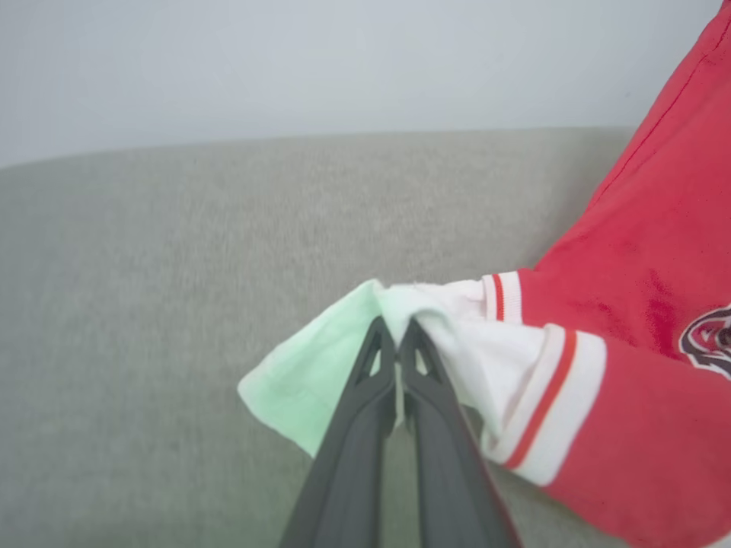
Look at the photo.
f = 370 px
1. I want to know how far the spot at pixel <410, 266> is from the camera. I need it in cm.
19.9 cm.
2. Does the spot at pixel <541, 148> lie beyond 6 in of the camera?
Yes.
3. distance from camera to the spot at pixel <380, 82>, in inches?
18.4 in.
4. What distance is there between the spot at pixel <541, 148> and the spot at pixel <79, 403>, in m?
0.309 m.
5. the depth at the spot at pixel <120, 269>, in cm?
21.3 cm.
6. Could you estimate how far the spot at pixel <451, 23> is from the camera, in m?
0.420 m.
